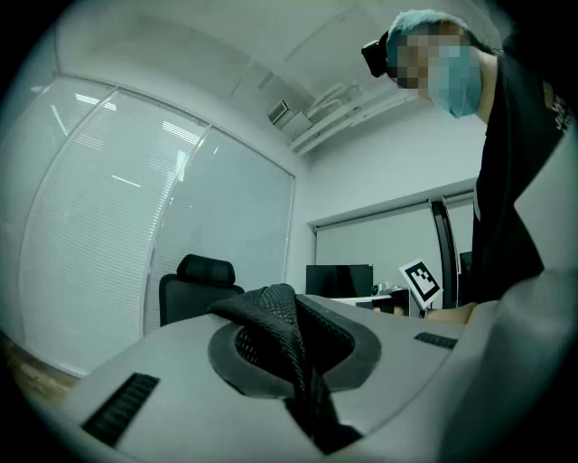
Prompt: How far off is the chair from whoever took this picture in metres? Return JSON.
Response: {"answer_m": 0.7}

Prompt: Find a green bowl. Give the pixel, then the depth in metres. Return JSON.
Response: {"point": null, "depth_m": null}

